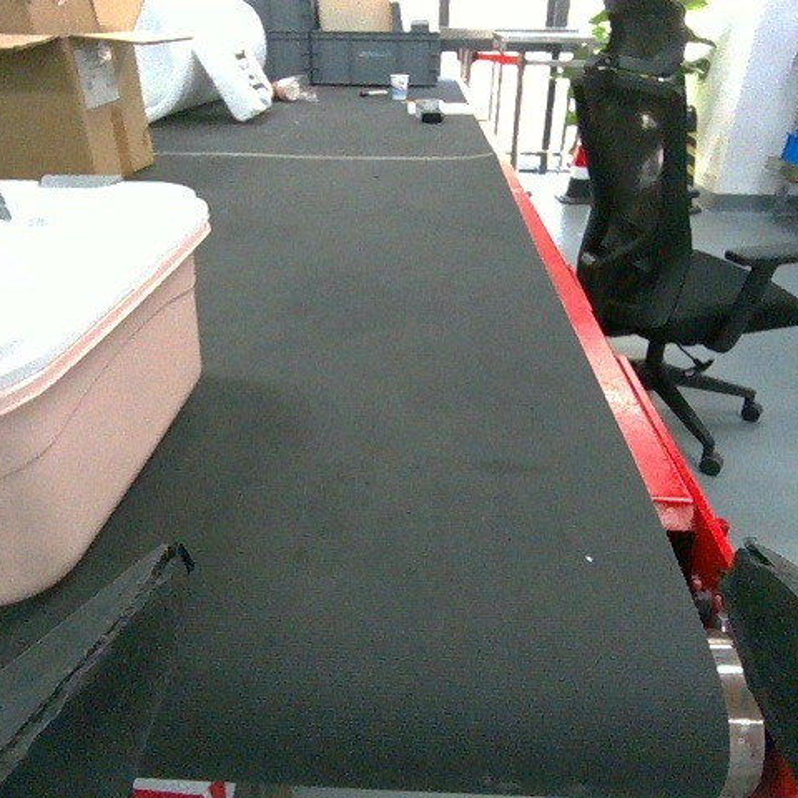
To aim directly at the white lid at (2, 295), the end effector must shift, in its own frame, down.
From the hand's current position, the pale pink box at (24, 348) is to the left.
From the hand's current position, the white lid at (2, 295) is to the left.
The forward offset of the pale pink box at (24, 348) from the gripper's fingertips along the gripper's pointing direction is 19 cm.
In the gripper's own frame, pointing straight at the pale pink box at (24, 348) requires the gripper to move down.
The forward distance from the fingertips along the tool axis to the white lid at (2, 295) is 24 cm.
